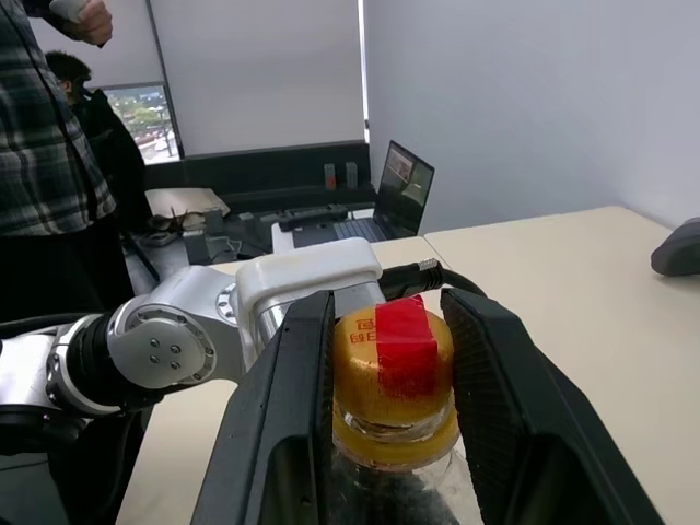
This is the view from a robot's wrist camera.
Which lies at a shorter distance from the camera: the yellow cap seen at <392, 384> or the plaid shirt seen at <49, 142>? the yellow cap
Please tell me the depth of the spot at <58, 162> as seen from the camera. 78.4 centimetres
Is the spot at <450, 350> less than 5.3 centimetres away from where the picture was taken? Reply YES or NO. NO
How far is the spot at <143, 394> from me, looking through this camera? 25.5 centimetres
Give the depth of the spot at <602, 433> relative to the camera. 6.2 centimetres
